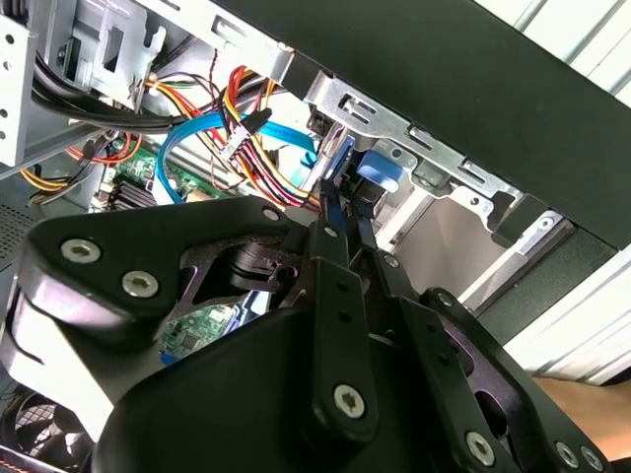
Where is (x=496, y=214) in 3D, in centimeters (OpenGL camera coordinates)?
(7.0, 0.8, -14.9)

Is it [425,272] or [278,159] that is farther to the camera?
[278,159]

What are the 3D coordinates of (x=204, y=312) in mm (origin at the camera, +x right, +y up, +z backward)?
(-114, -81, -405)

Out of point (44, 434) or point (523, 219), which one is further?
point (44, 434)

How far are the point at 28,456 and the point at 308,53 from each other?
384mm

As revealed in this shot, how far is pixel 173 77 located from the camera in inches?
11.07

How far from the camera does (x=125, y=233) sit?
0.254ft

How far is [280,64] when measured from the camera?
12.8 centimetres

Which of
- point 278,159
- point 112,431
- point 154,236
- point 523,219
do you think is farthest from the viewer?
point 278,159

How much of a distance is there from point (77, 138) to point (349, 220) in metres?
0.216

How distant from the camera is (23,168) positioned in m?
0.222

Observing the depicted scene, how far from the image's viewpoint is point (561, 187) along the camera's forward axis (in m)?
0.130

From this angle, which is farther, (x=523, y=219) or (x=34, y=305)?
(x=523, y=219)

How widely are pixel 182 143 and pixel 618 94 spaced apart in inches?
12.87

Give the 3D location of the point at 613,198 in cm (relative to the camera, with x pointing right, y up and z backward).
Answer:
(10.0, 1.2, -12.9)

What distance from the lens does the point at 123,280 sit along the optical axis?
0.222 ft

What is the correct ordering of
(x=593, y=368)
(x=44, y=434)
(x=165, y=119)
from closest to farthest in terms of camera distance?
(x=165, y=119) → (x=44, y=434) → (x=593, y=368)

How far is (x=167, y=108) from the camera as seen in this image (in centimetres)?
31.3

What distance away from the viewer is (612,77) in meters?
0.267

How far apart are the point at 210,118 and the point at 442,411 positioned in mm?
153

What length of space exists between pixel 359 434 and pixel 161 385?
0.032 metres

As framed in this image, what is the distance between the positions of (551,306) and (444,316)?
0.068 meters

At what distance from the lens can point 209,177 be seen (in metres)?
0.332
